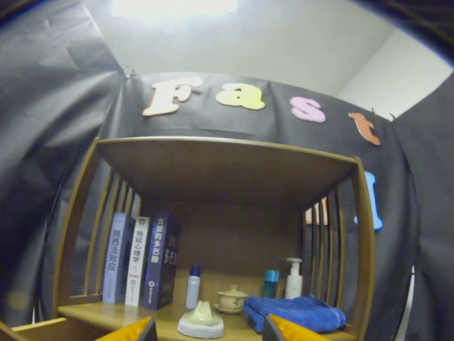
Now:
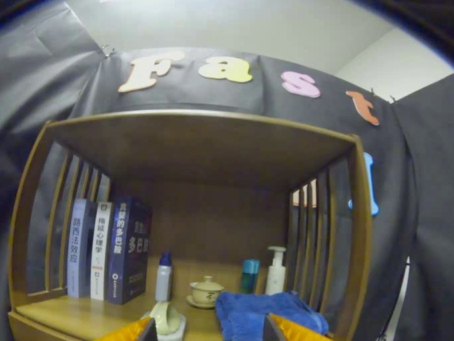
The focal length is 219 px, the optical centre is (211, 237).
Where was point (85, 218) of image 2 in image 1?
[124, 230]
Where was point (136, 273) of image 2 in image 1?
[167, 283]
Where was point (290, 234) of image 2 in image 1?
[305, 248]
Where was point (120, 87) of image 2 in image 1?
[144, 111]
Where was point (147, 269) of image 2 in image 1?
[175, 281]
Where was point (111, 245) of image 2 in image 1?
[149, 255]
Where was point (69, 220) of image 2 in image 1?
[109, 231]
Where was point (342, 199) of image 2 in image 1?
[348, 216]
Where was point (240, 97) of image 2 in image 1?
[255, 124]
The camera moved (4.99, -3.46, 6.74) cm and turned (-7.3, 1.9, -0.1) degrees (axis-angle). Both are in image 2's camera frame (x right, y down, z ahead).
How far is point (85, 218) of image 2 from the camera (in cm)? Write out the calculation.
In image 1: (124, 230)
Lens distortion: too large to triangulate
Depth ~ 43.1 cm
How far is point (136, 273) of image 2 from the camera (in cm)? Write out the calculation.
In image 1: (167, 283)
Lens distortion: too large to triangulate
Depth ~ 52.3 cm
